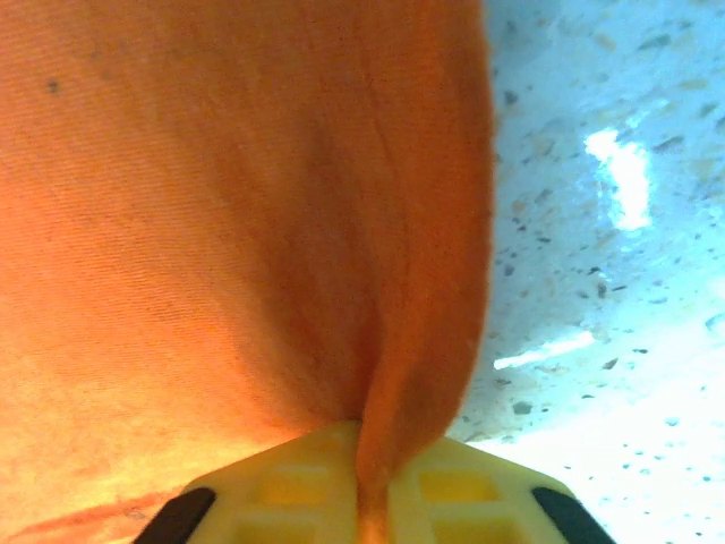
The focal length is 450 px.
* **depth of the spot at <134, 329>:** 80 mm
* **depth at the spot at <239, 197>:** 64 mm
* **Euclidean distance the spot at <239, 197> to the spot at <510, 277>:** 42 mm
* **camera range to the spot at <181, 288>:** 74 mm
* **the spot at <241, 295> / the spot at <688, 444> distance:** 91 mm
* **distance from camera to the spot at <688, 444>:** 87 mm
* **true distance the spot at <134, 329> to the spot at <181, 288>:** 15 mm
